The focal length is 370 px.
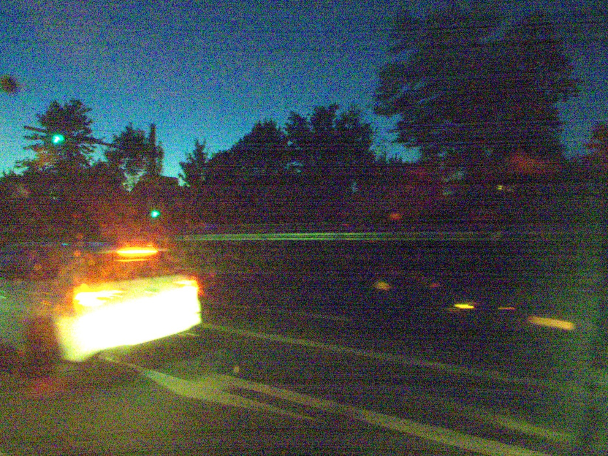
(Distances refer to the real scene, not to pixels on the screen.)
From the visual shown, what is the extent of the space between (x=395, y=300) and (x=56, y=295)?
7.53 m

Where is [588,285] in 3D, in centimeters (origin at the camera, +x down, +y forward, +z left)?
(150, 1032, -768)

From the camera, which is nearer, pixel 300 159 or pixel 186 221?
pixel 186 221

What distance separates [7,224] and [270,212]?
27823 millimetres

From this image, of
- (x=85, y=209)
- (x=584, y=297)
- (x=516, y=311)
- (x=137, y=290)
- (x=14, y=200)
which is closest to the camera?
(x=137, y=290)

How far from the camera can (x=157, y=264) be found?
4.71 meters

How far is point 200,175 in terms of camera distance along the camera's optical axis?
1024 inches

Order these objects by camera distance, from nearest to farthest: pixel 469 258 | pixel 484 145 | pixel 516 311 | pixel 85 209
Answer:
pixel 516 311 < pixel 469 258 < pixel 484 145 < pixel 85 209

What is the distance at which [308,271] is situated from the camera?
1425 centimetres

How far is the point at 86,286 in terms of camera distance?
379 cm

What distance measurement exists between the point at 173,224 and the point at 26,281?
71.2ft

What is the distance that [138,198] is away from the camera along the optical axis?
27.0m

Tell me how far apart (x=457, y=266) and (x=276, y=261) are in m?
7.15

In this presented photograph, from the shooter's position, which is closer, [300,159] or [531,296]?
[531,296]

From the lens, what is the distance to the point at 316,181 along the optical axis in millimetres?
44452

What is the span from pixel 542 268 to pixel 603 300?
1.94 metres

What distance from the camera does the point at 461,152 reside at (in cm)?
1656

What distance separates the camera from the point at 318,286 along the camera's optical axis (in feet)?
38.3

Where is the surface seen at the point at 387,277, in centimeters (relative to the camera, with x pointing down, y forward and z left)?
(162, 1286, -287)

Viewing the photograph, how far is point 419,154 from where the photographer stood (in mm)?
17725

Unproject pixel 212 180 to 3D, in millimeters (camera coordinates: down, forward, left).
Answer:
(-3203, 26189, 6430)

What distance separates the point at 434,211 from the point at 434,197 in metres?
0.69

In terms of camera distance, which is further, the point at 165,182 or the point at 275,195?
the point at 275,195
